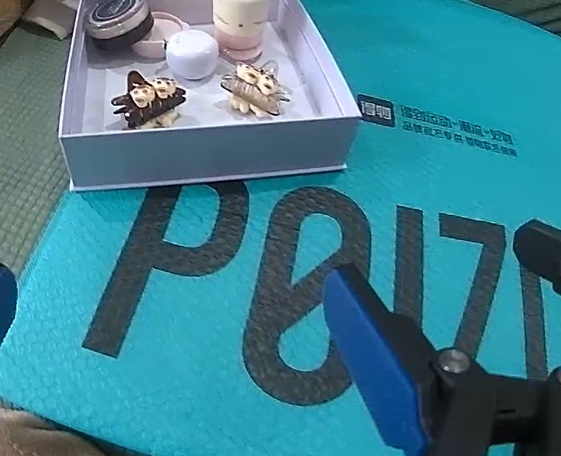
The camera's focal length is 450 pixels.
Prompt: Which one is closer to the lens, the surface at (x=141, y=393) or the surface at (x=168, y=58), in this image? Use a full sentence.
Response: In the depth comparison of the surface at (x=141, y=393) and the surface at (x=168, y=58), the closer one is the surface at (x=141, y=393).

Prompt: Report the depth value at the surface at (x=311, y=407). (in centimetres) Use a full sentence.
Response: The z-distance from the camera to the surface at (x=311, y=407) is 26.9 cm.

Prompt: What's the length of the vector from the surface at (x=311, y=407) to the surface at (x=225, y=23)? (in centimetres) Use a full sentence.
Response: The direct distance between the surface at (x=311, y=407) and the surface at (x=225, y=23) works out to 34.0 cm.

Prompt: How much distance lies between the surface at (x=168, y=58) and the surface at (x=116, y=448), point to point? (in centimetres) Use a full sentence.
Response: The actual distance between the surface at (x=168, y=58) and the surface at (x=116, y=448) is close to 33.3 cm.

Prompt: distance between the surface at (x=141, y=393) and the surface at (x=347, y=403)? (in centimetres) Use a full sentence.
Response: The surface at (x=347, y=403) lies at a distance from the surface at (x=141, y=393) of about 12.7 cm.

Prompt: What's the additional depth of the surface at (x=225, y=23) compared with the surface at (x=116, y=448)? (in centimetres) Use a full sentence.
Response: From the viewpoint, the surface at (x=225, y=23) is farther than the surface at (x=116, y=448) by approximately 16.2 cm.

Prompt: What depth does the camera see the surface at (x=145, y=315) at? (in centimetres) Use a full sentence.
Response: The surface at (x=145, y=315) lies at roughly 28.0 cm from the camera.

